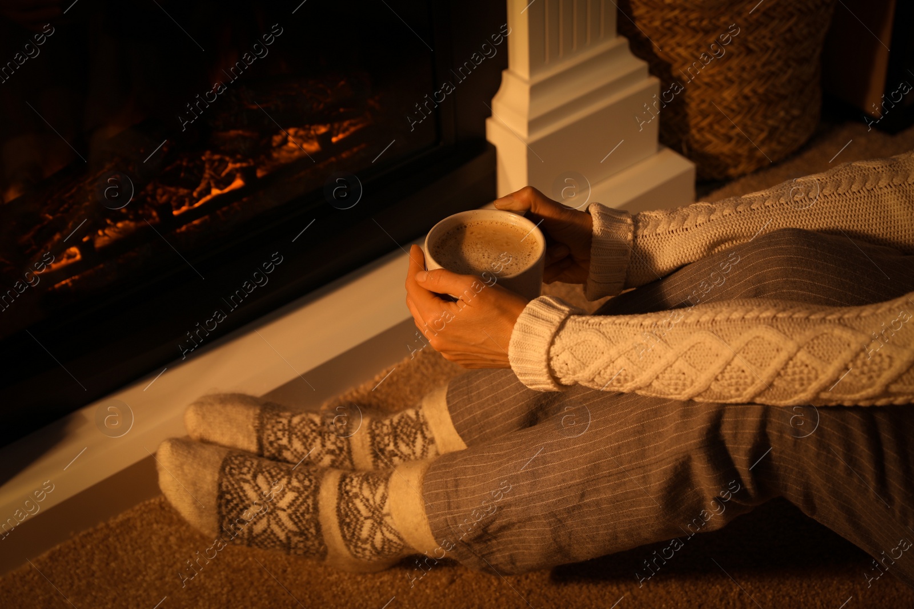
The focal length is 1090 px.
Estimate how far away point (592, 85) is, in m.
1.237
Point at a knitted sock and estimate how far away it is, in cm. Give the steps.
Pixel: (324, 431)
Endpoints: (185, 423), (464, 444)
Apparent size = √((464 - 185)² + (444 - 423)²) = 280 px
True size ≈ 26.5 cm
Distance = focal length · true size / apparent size = 1090 · 26.5 / 280 = 103.2 cm
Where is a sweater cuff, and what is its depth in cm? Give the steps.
Pixel: (609, 251)
Endpoints: (603, 296), (612, 208)
Apparent size = √((612 - 603)² + (296 - 208)²) = 88 px
True size ≈ 7.5 cm
Distance = focal length · true size / apparent size = 1090 · 7.5 / 88 = 92.9 cm
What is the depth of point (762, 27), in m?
1.244
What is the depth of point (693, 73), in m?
1.292
